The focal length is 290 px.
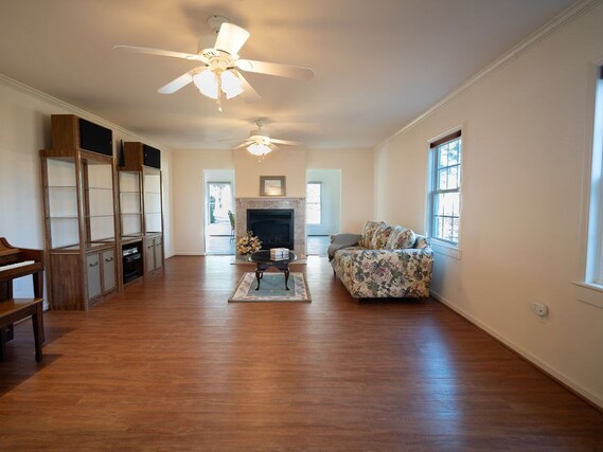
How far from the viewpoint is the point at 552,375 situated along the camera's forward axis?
7.26ft

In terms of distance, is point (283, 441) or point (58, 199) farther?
point (58, 199)

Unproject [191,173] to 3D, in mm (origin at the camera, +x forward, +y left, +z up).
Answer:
(6873, 2695, 1288)

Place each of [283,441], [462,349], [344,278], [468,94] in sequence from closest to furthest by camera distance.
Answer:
[283,441] < [462,349] < [468,94] < [344,278]

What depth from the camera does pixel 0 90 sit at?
2.81 metres

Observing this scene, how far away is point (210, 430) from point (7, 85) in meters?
3.89

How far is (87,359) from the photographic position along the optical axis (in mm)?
2316

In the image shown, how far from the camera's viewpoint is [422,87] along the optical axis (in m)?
3.30

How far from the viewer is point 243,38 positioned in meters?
1.79

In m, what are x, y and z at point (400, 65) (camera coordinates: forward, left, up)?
(2.75, -0.92, 1.51)

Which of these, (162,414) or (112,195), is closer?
(162,414)

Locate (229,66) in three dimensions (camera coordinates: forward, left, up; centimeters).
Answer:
(200, 51, 112)

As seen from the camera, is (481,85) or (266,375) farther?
(481,85)

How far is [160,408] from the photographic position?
5.86 feet

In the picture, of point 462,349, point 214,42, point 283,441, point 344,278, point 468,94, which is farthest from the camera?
point 344,278

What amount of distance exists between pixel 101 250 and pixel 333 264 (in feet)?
11.4

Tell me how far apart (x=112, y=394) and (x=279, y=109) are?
11.8ft

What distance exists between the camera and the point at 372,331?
292cm

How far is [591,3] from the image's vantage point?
1923 mm

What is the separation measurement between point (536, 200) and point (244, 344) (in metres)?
2.71

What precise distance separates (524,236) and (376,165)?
15.3 feet

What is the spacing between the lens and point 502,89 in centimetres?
272

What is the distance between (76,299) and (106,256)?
0.65 meters
